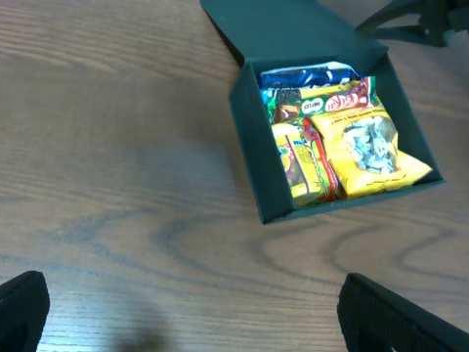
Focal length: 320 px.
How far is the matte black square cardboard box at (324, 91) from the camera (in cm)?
40.4
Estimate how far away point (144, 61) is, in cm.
43.8
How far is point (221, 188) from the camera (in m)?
0.40
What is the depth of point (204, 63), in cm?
45.3
